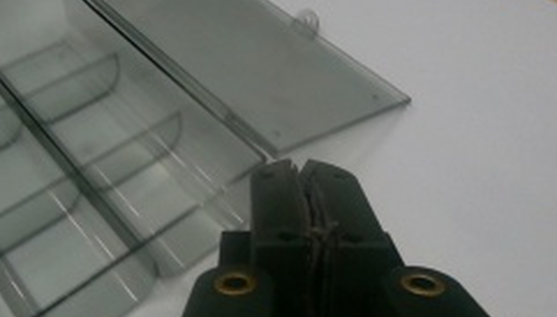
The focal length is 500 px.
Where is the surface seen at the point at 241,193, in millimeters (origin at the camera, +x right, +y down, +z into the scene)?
(-19, 18, 253)

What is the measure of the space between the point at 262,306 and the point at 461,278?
7.79 inches

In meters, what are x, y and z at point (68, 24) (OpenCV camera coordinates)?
(-0.131, -0.084, 0.309)

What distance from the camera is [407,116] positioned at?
12.06 inches

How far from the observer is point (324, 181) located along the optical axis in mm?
98

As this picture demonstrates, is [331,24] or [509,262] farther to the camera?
[331,24]

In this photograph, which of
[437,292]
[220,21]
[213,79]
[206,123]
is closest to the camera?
[437,292]

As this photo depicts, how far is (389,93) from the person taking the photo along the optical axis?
318mm

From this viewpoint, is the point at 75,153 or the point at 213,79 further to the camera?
the point at 213,79

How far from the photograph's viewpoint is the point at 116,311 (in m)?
0.209

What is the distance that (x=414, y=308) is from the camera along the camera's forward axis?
6.7 cm

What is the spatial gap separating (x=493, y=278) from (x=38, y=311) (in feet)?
0.682

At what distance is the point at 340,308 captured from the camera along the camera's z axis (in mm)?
79

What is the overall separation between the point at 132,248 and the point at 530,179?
21.6 centimetres

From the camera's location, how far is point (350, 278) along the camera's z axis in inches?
3.06

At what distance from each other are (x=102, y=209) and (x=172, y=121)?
0.057m

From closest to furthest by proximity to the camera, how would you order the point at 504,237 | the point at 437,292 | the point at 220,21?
the point at 437,292
the point at 504,237
the point at 220,21

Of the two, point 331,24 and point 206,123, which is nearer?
point 206,123

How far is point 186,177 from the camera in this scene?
0.846 feet

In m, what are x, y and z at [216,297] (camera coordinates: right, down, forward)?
(-0.009, 0.019, 0.068)

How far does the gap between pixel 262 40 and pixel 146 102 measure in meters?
0.097

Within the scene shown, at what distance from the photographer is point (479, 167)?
287mm
